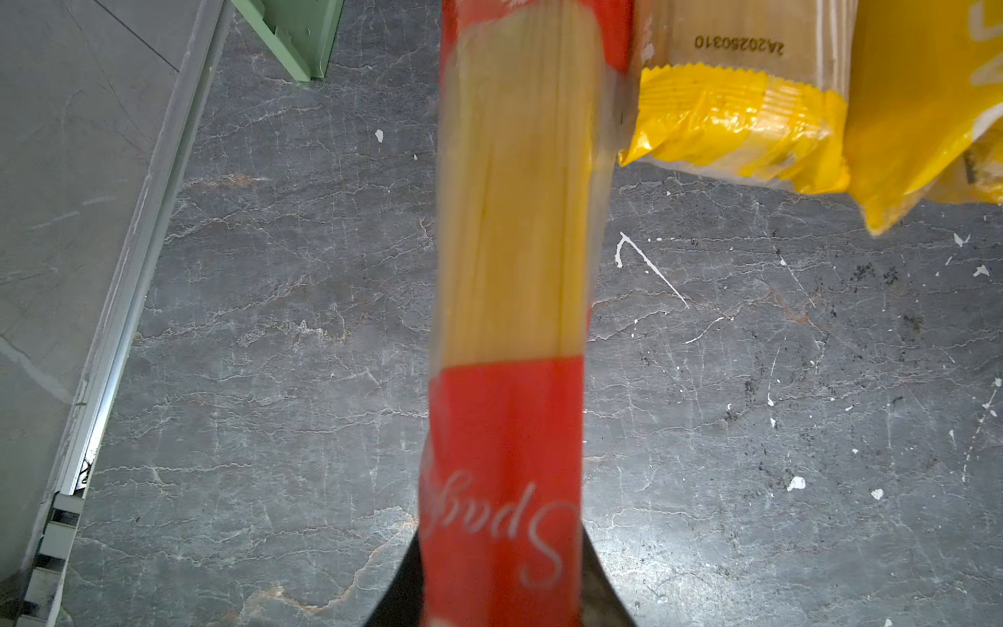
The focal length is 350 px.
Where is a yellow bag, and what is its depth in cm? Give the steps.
Location: (743, 66)
Opposite edges: (639, 88), (845, 97)
Size in pixels = √((845 - 639)² + (97 - 88)²) = 206 px
Physical size ≈ 6.3 cm
Distance = focal length · physical size / size in pixels = 350 · 6.3 / 206 = 10.7 cm
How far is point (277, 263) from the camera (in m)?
0.264
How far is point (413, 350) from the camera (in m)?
0.251
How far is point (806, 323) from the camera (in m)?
0.245
